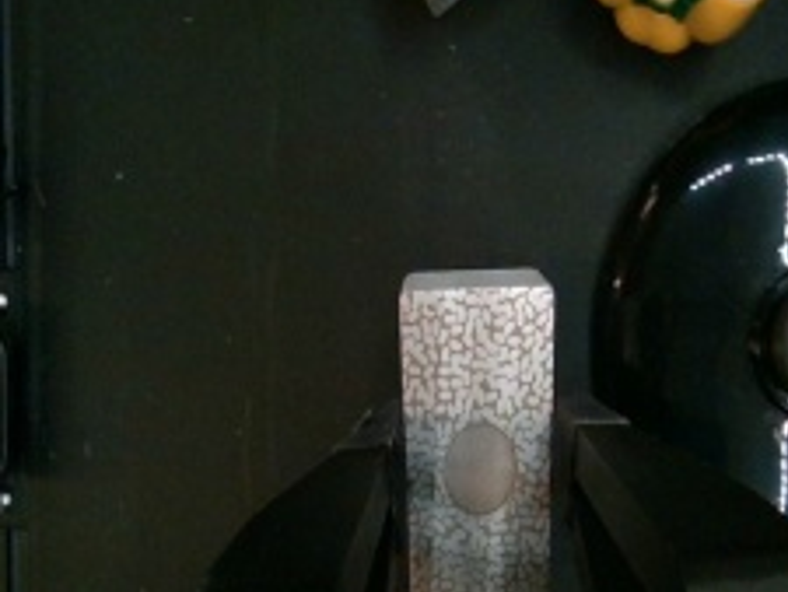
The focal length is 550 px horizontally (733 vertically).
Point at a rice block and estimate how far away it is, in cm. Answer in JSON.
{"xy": [478, 453], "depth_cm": 12.1}
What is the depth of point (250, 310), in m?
0.193
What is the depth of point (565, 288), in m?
0.178
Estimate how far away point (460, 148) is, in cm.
18.3
